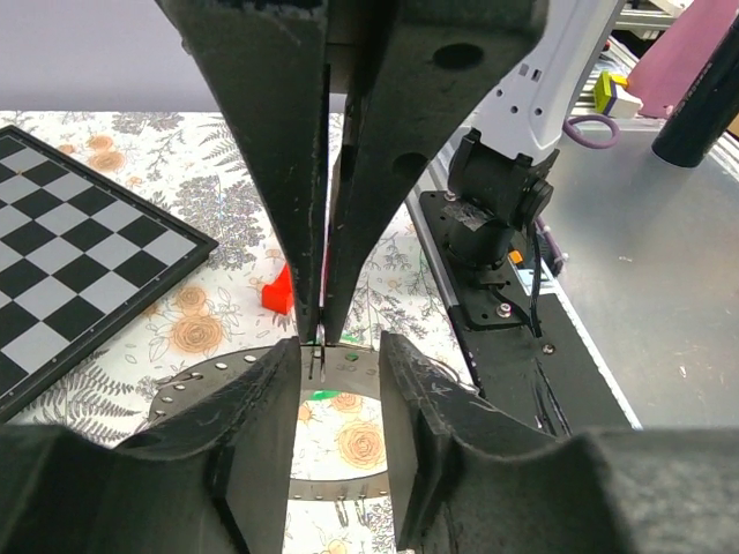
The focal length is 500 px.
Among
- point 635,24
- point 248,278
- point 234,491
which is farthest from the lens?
point 635,24

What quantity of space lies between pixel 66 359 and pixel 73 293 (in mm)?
67

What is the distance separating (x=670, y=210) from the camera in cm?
66.0

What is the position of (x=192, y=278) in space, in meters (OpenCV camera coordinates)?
(-0.171, 0.002, 0.470)

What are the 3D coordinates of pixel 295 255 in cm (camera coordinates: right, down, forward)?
(-1.9, -0.5, 12.6)

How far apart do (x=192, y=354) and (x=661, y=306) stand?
1.564 feet

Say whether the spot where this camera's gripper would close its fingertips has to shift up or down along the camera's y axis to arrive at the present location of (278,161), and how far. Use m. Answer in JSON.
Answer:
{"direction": "up", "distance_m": 0.044}

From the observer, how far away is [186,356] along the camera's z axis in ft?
1.352

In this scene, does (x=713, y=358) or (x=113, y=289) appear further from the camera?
(x=713, y=358)

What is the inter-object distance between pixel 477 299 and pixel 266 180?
0.411 m

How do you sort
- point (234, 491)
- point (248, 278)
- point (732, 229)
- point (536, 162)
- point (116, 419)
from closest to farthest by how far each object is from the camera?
point (234, 491) → point (116, 419) → point (536, 162) → point (248, 278) → point (732, 229)

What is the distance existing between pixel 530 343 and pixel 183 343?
317 millimetres

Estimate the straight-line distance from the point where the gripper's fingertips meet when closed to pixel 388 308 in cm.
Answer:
33.5

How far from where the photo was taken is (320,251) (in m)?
0.129

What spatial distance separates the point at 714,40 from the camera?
2.455 ft

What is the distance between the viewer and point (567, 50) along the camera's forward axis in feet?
1.166

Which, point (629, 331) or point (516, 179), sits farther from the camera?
point (629, 331)

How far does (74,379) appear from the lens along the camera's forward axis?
0.382 metres

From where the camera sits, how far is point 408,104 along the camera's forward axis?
0.281ft

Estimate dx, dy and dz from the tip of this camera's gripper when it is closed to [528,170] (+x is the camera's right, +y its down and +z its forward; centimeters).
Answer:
(13.8, -10.7, 26.0)

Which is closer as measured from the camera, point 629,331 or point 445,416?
point 445,416

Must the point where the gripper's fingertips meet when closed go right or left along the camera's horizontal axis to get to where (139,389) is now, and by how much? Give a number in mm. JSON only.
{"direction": "left", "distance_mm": 174}

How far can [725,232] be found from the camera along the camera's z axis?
646 mm

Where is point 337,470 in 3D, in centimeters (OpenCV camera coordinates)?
(-2.4, 14.4, 36.7)

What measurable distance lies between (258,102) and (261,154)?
1.5cm

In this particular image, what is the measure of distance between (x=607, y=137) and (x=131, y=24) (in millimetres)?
682

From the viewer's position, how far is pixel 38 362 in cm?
36.5
